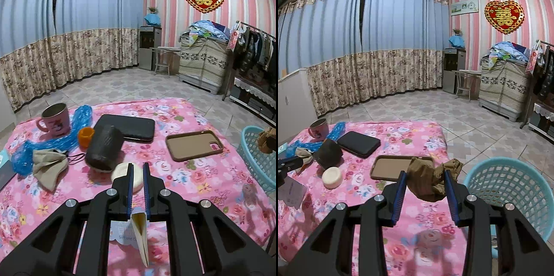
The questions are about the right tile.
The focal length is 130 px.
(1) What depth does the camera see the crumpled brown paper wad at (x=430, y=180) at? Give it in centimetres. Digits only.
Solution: 11.2
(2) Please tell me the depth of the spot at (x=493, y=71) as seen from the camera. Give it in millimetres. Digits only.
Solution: 1520
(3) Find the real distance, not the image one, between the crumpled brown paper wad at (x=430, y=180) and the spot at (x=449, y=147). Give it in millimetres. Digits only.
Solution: 1047
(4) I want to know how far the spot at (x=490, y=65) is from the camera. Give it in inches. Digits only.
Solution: 59.1
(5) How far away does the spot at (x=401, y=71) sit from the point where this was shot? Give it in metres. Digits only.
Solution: 2.379
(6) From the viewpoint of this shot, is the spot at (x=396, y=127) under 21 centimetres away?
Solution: no
